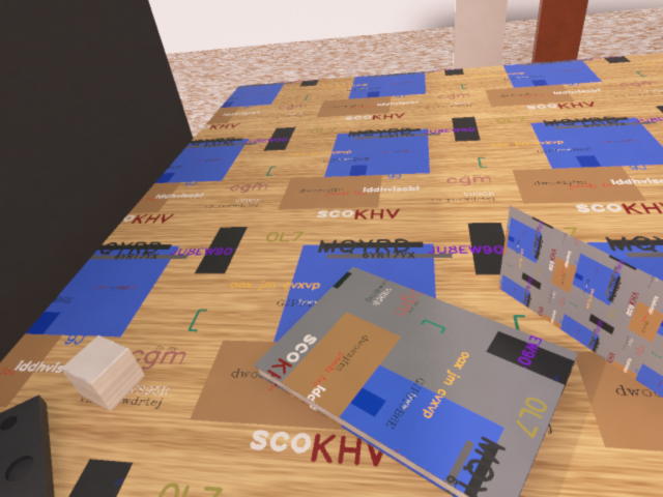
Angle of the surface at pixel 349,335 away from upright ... 90 deg
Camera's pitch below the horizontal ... 37 deg
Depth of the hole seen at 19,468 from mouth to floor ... 4 mm
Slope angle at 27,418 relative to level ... 0 deg
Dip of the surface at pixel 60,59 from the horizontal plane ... 90 deg
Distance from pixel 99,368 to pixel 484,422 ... 279 mm
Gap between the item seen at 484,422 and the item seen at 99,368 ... 95 mm
